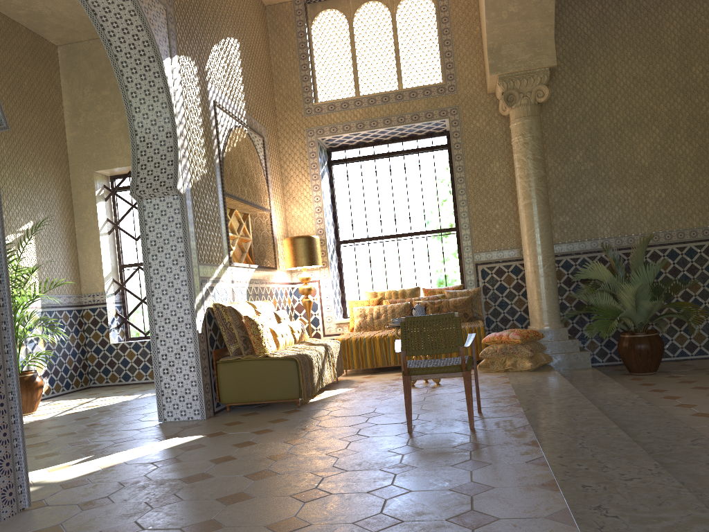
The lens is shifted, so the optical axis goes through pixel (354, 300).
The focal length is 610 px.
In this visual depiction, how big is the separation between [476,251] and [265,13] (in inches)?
270

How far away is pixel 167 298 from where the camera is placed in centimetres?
847

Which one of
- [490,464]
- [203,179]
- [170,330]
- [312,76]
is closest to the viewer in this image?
[490,464]

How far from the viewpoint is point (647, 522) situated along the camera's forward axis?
352 cm

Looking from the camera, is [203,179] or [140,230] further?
[203,179]

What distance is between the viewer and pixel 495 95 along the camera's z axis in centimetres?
1248

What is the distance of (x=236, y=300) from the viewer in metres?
10.0

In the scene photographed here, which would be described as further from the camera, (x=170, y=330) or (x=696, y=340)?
(x=696, y=340)

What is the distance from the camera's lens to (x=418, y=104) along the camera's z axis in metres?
12.8

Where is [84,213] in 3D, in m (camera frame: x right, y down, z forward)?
(-6.24, -2.02, 14.19)

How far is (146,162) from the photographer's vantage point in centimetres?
844

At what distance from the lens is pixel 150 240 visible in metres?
8.49

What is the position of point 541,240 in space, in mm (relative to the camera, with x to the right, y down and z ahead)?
(3507, -1115, 11480)

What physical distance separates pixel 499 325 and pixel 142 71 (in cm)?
807

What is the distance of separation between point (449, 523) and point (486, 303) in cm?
915

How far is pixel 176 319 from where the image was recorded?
844 cm

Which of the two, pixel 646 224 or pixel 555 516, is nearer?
pixel 555 516

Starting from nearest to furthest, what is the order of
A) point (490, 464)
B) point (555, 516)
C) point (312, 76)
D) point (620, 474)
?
point (555, 516) < point (620, 474) < point (490, 464) < point (312, 76)

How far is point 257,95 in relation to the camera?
478 inches

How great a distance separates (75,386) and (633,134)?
12.9 m

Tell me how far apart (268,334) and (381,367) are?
4087 mm

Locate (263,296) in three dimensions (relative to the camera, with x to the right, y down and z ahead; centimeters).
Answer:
(-168, -8, 1134)

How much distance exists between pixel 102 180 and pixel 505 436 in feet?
39.5
